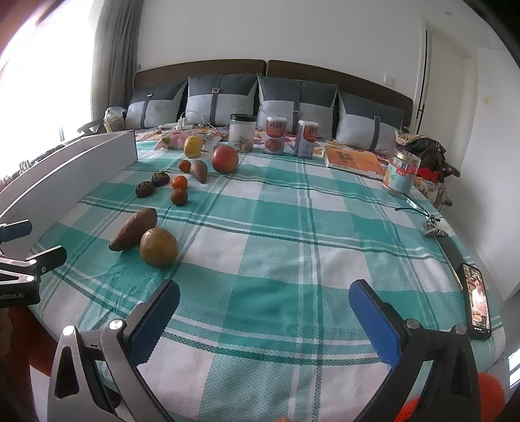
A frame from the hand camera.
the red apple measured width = 0.060 metres.
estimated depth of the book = 0.575 metres.
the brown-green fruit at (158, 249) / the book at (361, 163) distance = 0.619 metres.
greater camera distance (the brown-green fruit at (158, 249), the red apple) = The red apple.
